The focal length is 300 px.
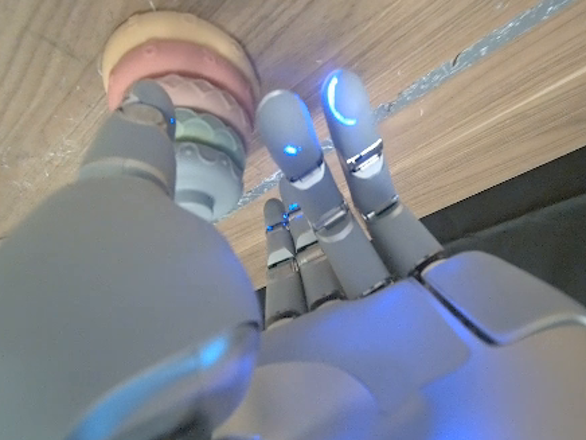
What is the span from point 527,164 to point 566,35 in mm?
198

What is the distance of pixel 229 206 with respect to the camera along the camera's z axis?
183 mm

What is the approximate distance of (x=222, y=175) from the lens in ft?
0.550

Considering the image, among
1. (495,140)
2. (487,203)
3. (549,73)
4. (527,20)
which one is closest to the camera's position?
(527,20)

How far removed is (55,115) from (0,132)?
1.60 inches

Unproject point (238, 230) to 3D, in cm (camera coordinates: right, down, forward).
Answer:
(-6.9, 1.3, 40.2)

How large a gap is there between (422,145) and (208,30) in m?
0.230

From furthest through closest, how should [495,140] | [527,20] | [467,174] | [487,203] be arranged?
[487,203]
[467,174]
[495,140]
[527,20]

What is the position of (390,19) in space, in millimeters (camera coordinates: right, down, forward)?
(65, -120, 196)

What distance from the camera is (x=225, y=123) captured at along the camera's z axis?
6.95 inches

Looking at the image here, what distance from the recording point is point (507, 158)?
1.179ft

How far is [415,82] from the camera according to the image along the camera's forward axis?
24.3 cm

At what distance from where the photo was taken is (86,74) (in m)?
0.201

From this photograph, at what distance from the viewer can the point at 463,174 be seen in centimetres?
37.2

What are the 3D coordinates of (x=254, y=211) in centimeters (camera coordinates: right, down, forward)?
(-4.4, -0.8, 36.8)

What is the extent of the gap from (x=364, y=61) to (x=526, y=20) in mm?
121

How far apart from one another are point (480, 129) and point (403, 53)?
5.89 inches

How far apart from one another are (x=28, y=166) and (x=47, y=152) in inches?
0.94

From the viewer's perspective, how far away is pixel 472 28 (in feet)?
0.687

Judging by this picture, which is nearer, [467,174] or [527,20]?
[527,20]

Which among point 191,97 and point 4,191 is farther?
point 4,191

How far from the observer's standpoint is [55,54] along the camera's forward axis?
0.189 meters
